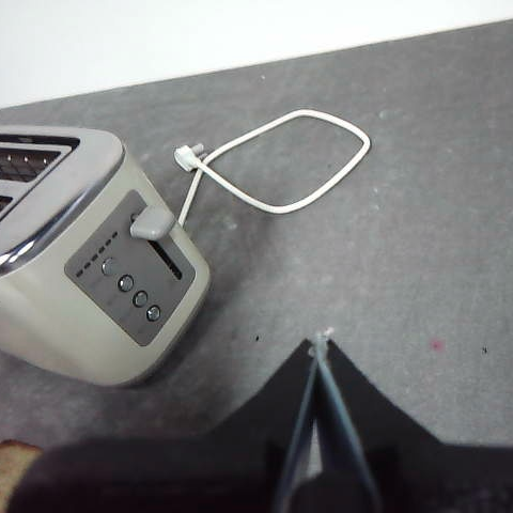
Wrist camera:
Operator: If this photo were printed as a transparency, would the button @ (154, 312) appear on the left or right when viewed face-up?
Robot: left
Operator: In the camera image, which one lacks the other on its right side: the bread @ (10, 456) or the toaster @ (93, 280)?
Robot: the toaster
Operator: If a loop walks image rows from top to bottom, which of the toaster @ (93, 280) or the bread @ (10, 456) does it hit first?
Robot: the toaster
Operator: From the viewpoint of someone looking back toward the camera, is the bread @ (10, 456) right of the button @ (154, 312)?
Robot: yes
